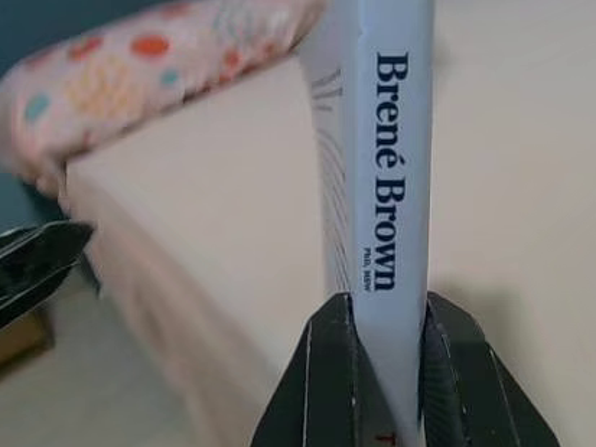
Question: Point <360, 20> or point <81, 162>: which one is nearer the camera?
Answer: Point <360, 20>.

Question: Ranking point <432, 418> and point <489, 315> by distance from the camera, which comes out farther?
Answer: Point <489, 315>.

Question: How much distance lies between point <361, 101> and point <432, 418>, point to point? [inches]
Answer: 1.9 inches.

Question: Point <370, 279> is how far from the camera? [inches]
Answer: 3.4 inches.

